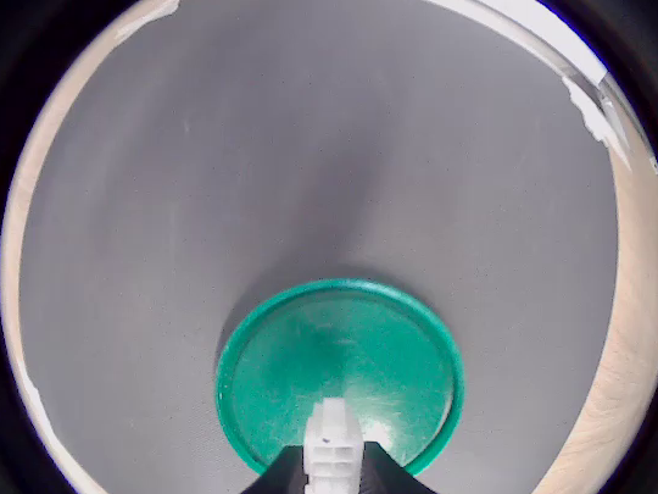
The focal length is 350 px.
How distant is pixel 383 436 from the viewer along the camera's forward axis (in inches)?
4.07

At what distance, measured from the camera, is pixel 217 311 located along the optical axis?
11.1 cm

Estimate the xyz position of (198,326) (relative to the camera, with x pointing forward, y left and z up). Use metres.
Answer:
(0.110, 0.046, -0.027)

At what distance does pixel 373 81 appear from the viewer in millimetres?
123

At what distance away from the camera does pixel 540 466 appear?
0.336 feet

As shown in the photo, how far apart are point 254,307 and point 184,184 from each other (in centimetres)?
5.3

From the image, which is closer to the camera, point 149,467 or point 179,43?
point 149,467

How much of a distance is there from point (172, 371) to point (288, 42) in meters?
0.15

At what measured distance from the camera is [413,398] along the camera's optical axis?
0.10 meters

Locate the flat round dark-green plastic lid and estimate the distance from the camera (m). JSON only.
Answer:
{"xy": [338, 375], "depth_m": 0.106}

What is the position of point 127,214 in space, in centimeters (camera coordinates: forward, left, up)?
(11.4, 8.3, 1.6)

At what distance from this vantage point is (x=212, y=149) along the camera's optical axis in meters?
0.12

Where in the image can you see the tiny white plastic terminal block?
[332, 458]

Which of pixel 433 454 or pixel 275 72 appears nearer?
pixel 433 454

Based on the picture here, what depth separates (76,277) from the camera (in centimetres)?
11.0

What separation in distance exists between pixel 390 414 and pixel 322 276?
0.05 meters

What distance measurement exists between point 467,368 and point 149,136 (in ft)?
0.53

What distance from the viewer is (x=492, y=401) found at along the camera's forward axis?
10.8 cm

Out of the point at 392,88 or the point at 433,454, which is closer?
the point at 433,454
